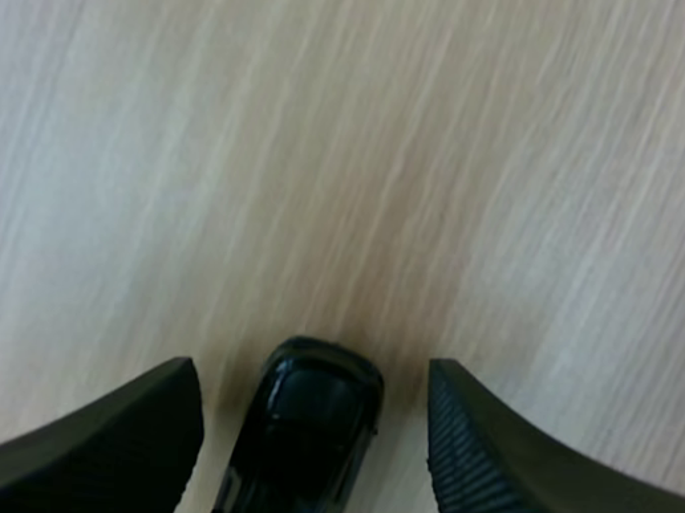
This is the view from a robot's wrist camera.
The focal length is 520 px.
The distance from the camera to point (144, 309) is 131 millimetres.
Seen from the camera, the small toy car near (298, 446) lies at a depth of 111 millimetres.
Point (668, 101) lies at roughly 116 millimetres from the camera.
The real-world distance between the small toy car near (298, 446) and point (335, 56) is approximately 89 millimetres.
Measured point to point, point (109, 165) and point (668, 101) are 135 millimetres apart.
Along the camera's viewing axis, point (109, 165) is 127 millimetres out.
Along the camera's viewing axis, point (335, 56) is 120 millimetres out.
